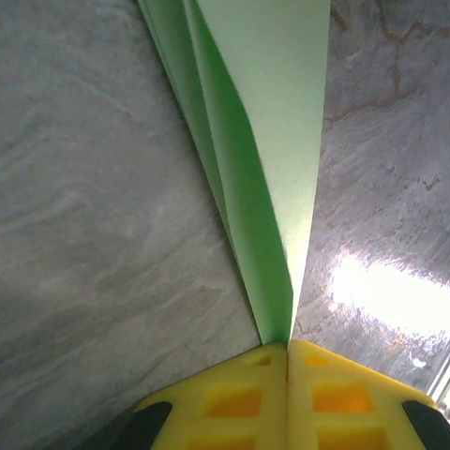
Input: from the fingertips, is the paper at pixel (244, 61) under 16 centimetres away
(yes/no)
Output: Yes.
